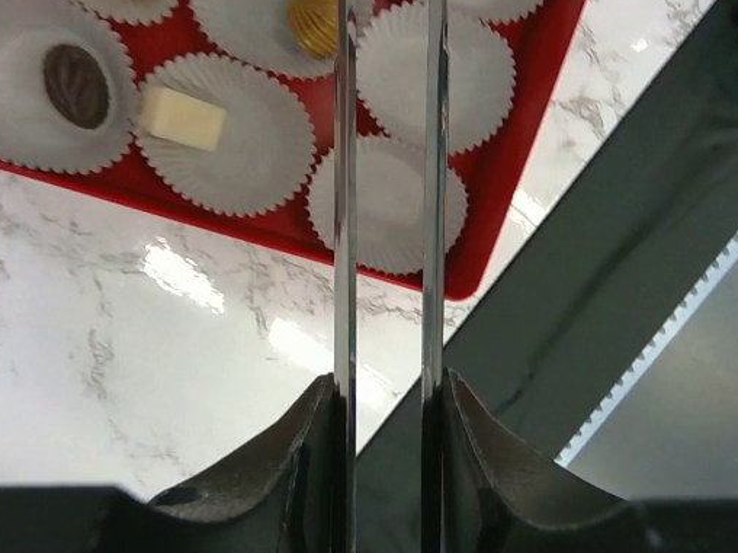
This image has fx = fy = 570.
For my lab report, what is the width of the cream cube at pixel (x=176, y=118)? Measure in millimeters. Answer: The cream cube at pixel (x=176, y=118): about 21 mm.
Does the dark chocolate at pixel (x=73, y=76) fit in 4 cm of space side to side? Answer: yes
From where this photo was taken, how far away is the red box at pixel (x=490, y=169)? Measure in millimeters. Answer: Its depth is about 286 mm.
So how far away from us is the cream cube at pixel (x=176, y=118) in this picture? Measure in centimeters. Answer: The cream cube at pixel (x=176, y=118) sits about 25.0 cm away.
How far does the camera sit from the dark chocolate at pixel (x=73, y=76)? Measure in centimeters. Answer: Looks like 24.9 cm.
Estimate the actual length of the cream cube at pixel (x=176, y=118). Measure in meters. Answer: About 0.035 m.
